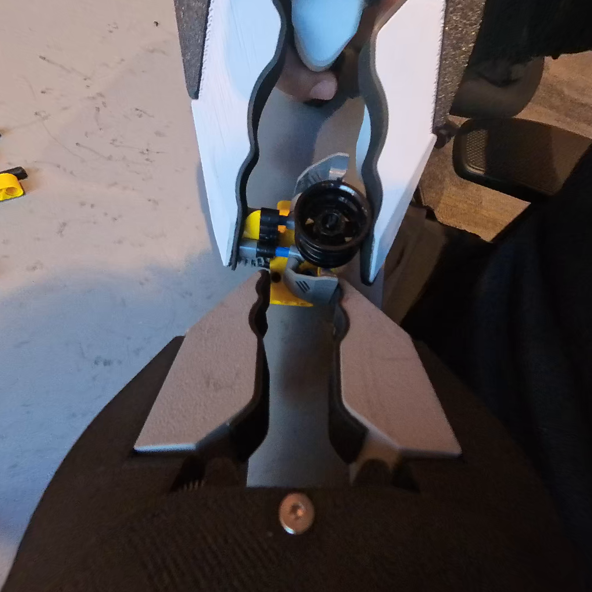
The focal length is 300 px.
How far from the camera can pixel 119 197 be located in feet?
0.530

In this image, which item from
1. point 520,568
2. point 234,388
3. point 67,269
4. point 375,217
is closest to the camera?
point 520,568

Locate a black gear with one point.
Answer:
(267, 236)

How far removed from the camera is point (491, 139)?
0.297 metres

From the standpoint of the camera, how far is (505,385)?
0.164m

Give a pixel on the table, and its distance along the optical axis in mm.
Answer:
(62, 335), 137 mm

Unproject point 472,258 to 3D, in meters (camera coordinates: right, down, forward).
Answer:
(0.173, -0.037, 0.289)

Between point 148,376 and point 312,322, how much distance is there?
9.7cm

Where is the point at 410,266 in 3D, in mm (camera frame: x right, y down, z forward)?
(116, -30, 299)

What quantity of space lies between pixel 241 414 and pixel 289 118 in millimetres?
197

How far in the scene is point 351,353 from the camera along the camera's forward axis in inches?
3.42

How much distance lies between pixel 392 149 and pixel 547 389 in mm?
136

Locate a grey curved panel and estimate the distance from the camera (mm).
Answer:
[310,284], 125 mm

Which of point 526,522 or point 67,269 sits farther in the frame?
point 67,269

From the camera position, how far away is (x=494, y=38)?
0.219 meters

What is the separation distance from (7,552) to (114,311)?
99 mm

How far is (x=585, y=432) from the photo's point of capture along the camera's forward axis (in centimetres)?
12.5

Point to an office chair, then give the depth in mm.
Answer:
(512, 152), 295 mm

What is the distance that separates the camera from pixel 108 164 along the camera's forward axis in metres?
0.166

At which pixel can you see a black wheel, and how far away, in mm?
(331, 225), 124 mm

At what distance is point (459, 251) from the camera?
0.306 m

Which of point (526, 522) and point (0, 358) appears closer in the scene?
point (526, 522)
